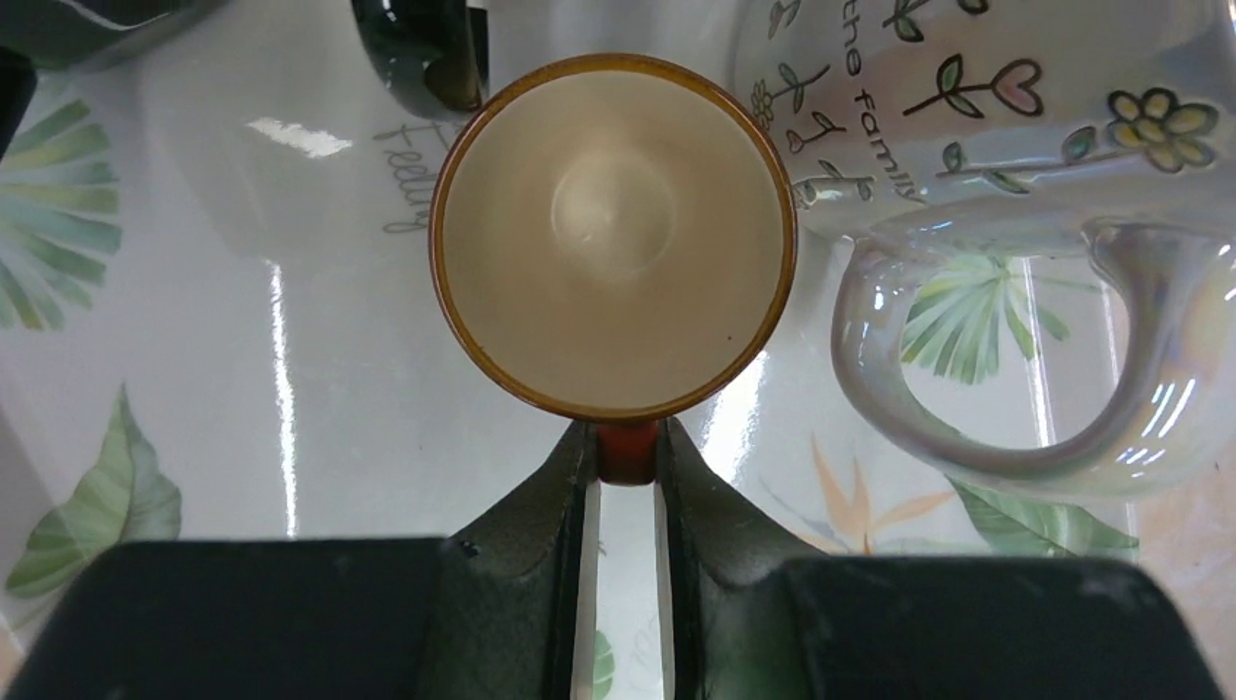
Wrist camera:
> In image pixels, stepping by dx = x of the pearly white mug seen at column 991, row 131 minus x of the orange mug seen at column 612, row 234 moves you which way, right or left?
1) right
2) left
1
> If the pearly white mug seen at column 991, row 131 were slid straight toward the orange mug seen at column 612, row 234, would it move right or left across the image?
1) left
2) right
1
